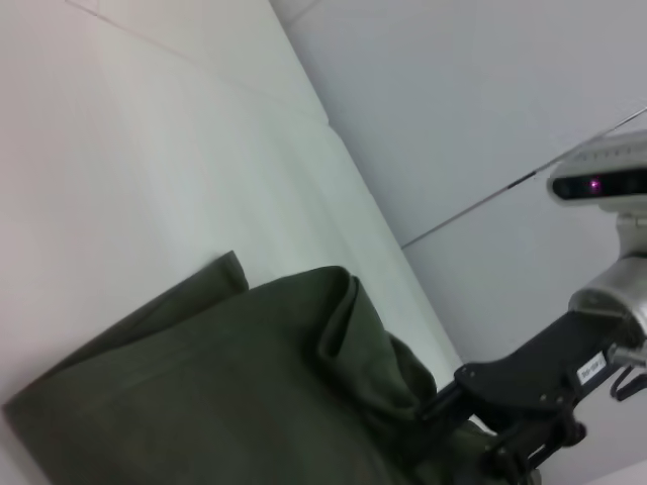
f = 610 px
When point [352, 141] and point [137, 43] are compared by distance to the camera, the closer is point [137, 43].
